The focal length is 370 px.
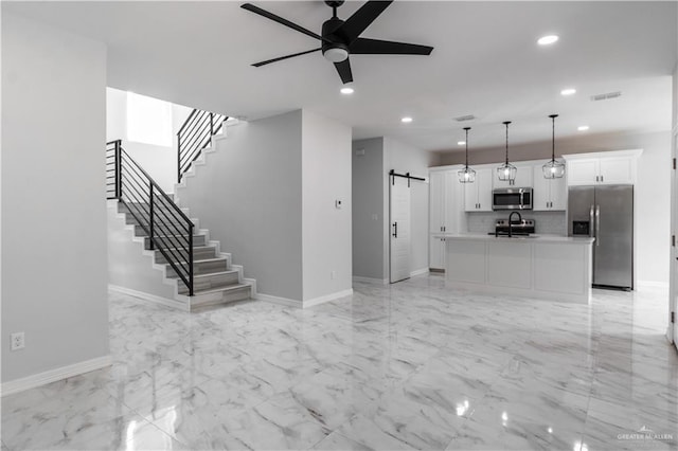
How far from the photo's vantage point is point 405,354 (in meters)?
3.45

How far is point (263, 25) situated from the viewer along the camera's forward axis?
115 inches

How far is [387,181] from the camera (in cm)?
706

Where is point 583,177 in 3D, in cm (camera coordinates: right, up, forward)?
(455, 90, 689)

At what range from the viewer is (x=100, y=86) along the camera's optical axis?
10.4 ft

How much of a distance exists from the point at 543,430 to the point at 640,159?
675 cm

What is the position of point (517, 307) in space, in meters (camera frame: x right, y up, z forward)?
(2.51, -1.15, 5.20)

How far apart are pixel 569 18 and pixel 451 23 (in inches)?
34.7

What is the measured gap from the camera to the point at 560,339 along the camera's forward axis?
388 centimetres

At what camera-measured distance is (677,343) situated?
353cm

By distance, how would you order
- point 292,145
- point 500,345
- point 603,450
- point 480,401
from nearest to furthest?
point 603,450
point 480,401
point 500,345
point 292,145

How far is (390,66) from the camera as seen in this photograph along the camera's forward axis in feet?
12.1

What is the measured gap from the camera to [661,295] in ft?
19.7

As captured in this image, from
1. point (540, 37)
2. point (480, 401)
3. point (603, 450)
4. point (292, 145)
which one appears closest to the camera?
point (603, 450)

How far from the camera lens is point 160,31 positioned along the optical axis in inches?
118

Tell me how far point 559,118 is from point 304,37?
454 cm

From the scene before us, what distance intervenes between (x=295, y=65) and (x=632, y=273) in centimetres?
665

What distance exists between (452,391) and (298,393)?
3.72 feet

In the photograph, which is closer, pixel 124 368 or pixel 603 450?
pixel 603 450

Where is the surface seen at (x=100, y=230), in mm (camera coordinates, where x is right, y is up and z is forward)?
(-2042, -41, 3156)

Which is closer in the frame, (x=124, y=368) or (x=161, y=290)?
(x=124, y=368)

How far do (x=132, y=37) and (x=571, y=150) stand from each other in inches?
307

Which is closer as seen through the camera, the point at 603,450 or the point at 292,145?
the point at 603,450
